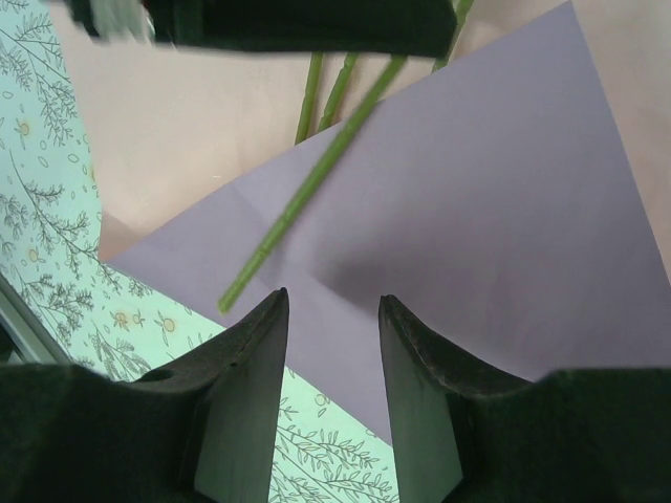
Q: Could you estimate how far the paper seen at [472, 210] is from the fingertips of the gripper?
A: 6.7 centimetres
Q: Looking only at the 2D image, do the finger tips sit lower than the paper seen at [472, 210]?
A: yes
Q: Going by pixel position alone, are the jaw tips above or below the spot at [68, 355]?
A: above
